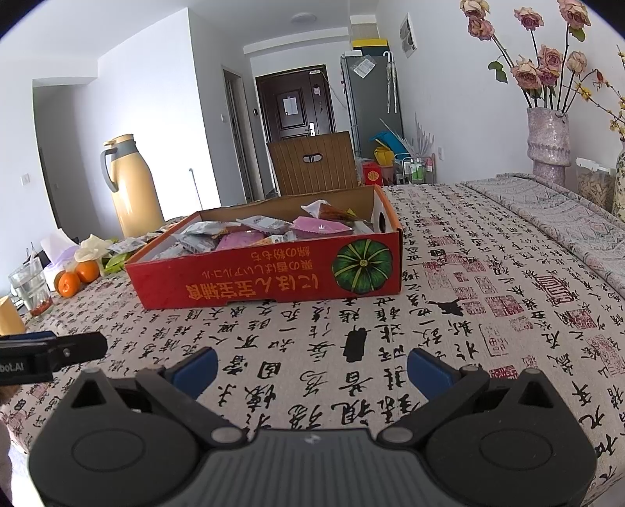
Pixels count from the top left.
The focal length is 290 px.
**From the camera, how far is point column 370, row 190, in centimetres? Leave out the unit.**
45.4

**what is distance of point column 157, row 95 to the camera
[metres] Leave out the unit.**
2.238

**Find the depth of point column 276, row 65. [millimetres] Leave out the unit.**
3772

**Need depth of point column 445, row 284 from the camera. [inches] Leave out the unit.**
11.6

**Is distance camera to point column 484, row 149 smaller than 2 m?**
yes

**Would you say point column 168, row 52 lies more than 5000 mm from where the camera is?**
no

